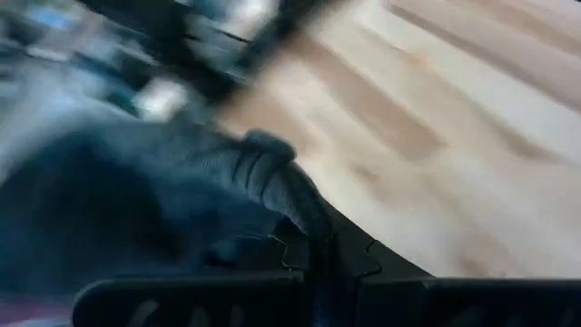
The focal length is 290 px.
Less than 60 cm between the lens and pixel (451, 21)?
yes
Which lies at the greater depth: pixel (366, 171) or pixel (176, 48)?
pixel (176, 48)
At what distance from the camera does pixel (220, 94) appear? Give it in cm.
about 49.6 cm
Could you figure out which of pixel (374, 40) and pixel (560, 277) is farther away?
pixel (374, 40)
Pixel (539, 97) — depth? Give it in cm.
about 27.0 cm
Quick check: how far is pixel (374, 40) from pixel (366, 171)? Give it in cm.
about 19.4 cm
